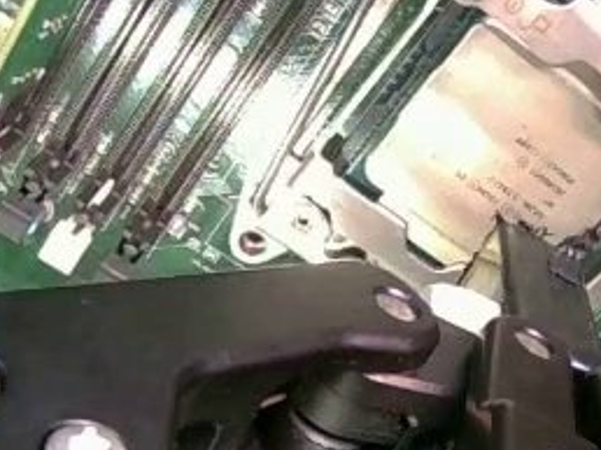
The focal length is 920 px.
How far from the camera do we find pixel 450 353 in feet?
0.389

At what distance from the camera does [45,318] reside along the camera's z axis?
0.085m

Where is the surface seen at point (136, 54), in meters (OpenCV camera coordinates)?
(-0.029, -0.030, 0.179)

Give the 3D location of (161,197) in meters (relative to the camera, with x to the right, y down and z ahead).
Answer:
(-0.027, -0.005, 0.191)

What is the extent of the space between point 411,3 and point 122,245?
0.236 feet

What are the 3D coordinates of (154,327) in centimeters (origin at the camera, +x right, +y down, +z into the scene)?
(-1.4, 1.0, 9.0)

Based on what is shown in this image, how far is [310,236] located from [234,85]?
1.27 inches

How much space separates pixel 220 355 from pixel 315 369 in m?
0.015

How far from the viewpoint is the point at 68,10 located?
16.7 centimetres

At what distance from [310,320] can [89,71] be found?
9.5 cm

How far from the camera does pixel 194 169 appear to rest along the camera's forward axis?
0.188 metres

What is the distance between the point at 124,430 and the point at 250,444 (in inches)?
1.44

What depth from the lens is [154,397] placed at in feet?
0.264

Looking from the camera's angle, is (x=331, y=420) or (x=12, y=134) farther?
(x=12, y=134)

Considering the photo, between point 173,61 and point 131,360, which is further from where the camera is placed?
point 173,61

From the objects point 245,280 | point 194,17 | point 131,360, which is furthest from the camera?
point 194,17

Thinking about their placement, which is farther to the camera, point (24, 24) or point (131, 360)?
point (24, 24)

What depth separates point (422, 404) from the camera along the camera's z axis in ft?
0.356

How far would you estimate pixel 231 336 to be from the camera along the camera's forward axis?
3.69 inches

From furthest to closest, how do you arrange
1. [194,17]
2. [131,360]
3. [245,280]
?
[194,17], [245,280], [131,360]

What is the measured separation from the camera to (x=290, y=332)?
0.323 feet

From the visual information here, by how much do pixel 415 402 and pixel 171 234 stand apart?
0.322ft

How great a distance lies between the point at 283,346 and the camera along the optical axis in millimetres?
96
